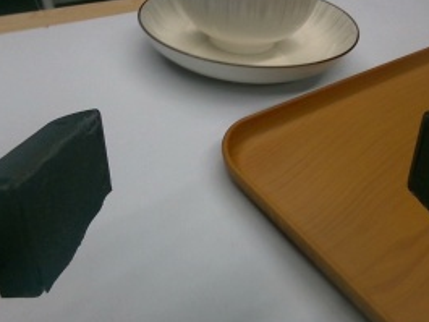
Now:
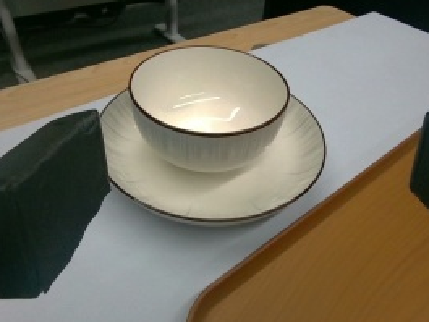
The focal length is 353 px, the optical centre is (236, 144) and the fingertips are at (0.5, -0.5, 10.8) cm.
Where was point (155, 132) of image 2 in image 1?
out of view
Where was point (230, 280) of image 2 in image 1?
[265, 118]
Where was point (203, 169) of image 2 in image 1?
[241, 39]
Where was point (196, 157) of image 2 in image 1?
[236, 14]
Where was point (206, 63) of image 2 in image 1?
out of view
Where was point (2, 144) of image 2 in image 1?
[53, 34]
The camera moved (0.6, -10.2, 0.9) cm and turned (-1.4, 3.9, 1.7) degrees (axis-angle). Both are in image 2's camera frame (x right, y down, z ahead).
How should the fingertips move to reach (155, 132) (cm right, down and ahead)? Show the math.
In image 1: out of view, so can't triangulate
Depth by eye ≈ 22.1 cm
Right of the camera = (x - centre x) * depth / focal length = (155 - 236) * 22.1 / 353 = -5.1 cm
Down from the camera = (y - centre y) * depth / focal length = (132 - 144) * 22.1 / 353 = -0.8 cm
From the fingertips = (right, down, depth) - fingertips = (-5.1, -0.8, 22.1) - (0.5, -0.5, 10.8) = (-5.6, -0.3, 11.3) cm
If I closed now, would that point be between the fingertips? no
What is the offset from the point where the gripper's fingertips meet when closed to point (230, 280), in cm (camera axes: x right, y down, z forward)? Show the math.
In image 1: (265, 118)
Lens distortion: small
Without the rotation = (265, 118) rotated by (1.4, -3.9, -1.7) degrees = (240, 109)
Shift in y = 109 - 280 = -171 px
Pixels from centre = 109 - 144 = -35 px
Depth = (focal length * move down - pixels from centre * move ahead) / shift = (353 * (-10.2) - (-35) * 0.9) / (-171) = (-3600.6 - (-31.5)) / (-171) = -3569.1 / (-171) = 20.9 cm
Right of the camera = (x - centre x) * depth / focal length = (230 - 236) * 20.9 / 353 = -0.4 cm
Down from the camera = (y - centre y) * depth / focal length = (280 - 144) * 20.9 / 353 = 8.1 cm
From the fingertips = (right, down, depth) - fingertips = (-0.4, 8.1, 20.9) - (0.5, -0.5, 10.8) = (-0.9, 8.6, 10.1) cm
If I closed now, would that point be between the fingertips? no
